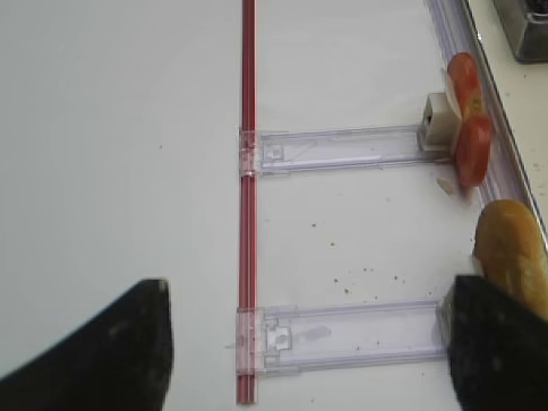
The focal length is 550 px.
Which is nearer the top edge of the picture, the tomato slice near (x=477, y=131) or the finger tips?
the tomato slice near (x=477, y=131)
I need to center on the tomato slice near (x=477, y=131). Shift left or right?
right
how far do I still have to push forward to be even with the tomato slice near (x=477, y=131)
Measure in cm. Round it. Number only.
23
